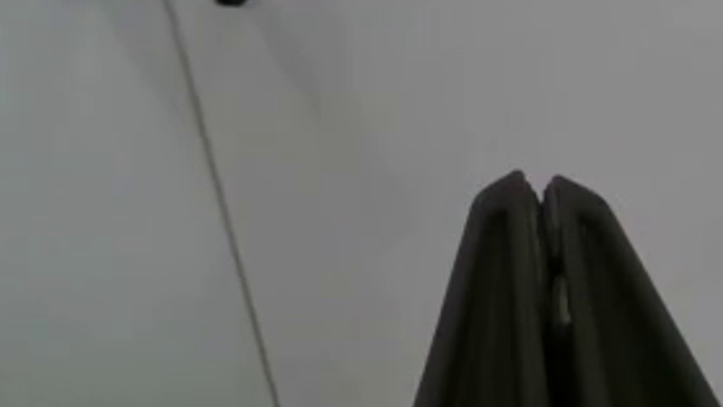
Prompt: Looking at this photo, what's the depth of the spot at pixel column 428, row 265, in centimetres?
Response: It's roughly 44.1 centimetres from the lens.

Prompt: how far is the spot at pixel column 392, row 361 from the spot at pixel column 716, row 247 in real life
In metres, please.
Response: Just about 0.202 metres.

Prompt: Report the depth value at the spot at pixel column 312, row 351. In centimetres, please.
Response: It's 52.0 centimetres away.

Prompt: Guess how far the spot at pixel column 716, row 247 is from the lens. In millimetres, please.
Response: It's 383 millimetres away.

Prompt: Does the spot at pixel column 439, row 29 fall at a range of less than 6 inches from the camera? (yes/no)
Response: no

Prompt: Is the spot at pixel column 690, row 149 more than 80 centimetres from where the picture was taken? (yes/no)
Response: no

